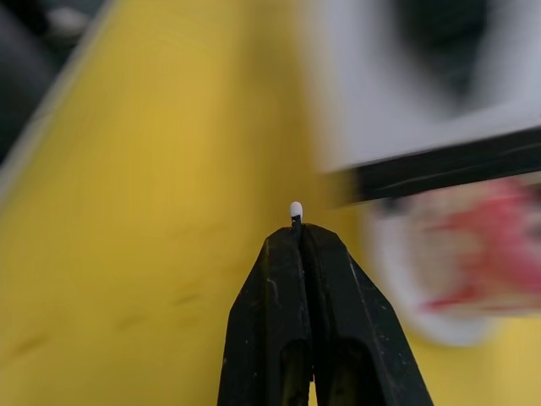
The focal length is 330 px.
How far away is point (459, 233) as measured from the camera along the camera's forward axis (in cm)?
16.6

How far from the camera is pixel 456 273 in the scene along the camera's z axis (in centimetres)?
16.9

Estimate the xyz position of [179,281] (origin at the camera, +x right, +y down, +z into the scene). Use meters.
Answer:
(-0.039, 0.034, 0.140)

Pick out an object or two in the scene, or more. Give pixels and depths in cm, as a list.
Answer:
- match [296,211]: 10.7 cm

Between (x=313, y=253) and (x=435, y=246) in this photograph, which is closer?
(x=313, y=253)

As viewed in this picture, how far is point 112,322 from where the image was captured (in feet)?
0.41

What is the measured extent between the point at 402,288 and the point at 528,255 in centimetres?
5.9

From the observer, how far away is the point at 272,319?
62mm

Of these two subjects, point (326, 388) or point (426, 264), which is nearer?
point (326, 388)

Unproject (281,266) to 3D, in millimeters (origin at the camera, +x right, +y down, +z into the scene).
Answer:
(2, 14, 73)

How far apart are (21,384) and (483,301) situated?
0.656 ft

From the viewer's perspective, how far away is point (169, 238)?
0.474 feet

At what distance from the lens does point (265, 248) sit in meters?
0.08

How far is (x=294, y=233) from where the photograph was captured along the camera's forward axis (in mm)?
88

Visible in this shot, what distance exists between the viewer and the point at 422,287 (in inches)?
7.13

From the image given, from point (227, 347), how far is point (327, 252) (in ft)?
0.10
